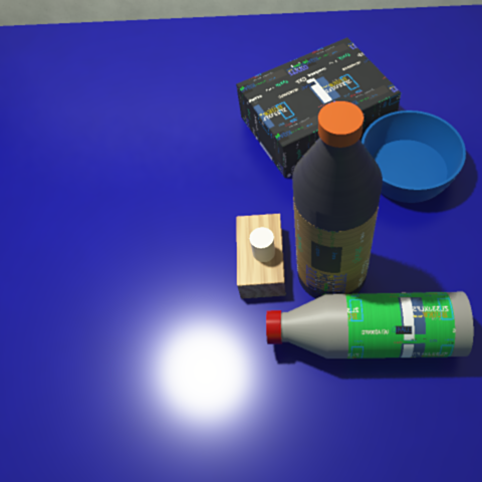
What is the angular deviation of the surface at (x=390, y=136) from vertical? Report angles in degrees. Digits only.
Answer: 20
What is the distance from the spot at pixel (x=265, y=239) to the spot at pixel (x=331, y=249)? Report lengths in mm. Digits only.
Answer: 84
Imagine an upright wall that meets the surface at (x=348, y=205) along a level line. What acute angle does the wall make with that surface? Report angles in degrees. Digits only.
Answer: 27
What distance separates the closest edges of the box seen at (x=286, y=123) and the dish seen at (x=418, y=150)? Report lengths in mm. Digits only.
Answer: 6
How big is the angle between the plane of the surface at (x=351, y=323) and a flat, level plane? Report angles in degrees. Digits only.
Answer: 19
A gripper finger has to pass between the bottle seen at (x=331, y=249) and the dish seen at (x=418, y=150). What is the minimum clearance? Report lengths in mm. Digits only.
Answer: 66
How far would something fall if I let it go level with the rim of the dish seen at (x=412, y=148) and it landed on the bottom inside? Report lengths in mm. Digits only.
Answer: 35
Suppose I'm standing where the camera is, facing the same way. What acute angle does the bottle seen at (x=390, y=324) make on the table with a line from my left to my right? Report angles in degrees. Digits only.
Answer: 2
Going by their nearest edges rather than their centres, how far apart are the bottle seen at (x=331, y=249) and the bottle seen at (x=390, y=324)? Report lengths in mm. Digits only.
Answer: 8
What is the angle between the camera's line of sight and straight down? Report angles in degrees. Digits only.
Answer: 32
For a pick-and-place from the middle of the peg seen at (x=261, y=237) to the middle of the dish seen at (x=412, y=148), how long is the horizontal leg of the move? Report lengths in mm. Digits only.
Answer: 197
